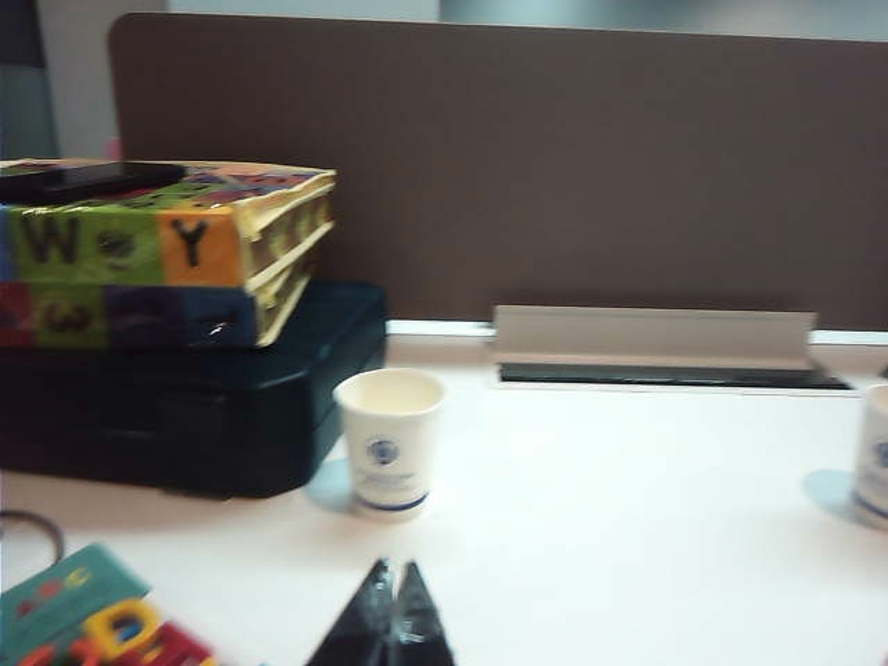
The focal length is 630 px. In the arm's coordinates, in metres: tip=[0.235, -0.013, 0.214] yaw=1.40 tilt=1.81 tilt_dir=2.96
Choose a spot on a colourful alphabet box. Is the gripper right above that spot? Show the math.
Colourful alphabet box: at (226, 228)
Going straight down, the gripper lands: below the image
Error right in the image ≈ -0.143 m
Error up in the image ≈ 0.339 m
Image right, in the arm's axes = (cos(yaw), sin(yaw)) = (cos(1.40), sin(1.40)) = (0.170, 0.985)
Image up, in the arm's axes = (-sin(yaw), cos(yaw)) = (-0.985, 0.170)
Move = error right * image right + error up * image up = -0.143 * (0.170, 0.985) + 0.339 * (-0.985, 0.170) = (-0.358, -0.083) m
New position = tip + move = (0.235, -0.013) + (-0.358, -0.083) = (-0.123, -0.096) m
Distance to move = sqrt((-0.358)^2 + (-0.083)^2) = 0.367 m
Lined up (within 0.02 m)? 0.367 >= 0.02, so no
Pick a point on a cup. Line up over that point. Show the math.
Cup: at (396, 429)
Going straight down, the gripper lands: below the image
Error right in the image ≈ -0.029 m
Error up in the image ≈ 0.281 m
Image right, in the arm's axes = (cos(yaw), sin(yaw)) = (cos(1.40), sin(1.40)) = (0.170, 0.985)
Image up, in the arm's axes = (-sin(yaw), cos(yaw)) = (-0.985, 0.170)
Move = error right * image right + error up * image up = -0.029 * (0.170, 0.985) + 0.281 * (-0.985, 0.170) = (-0.282, 0.019) m
New position = tip + move = (0.235, -0.013) + (-0.282, 0.019) = (-0.047, 0.006) m
Distance to move = sqrt((-0.282)^2 + 0.019^2) = 0.283 m
Lined up before the move (within 0.02 m)? 0.283 >= 0.02, so no
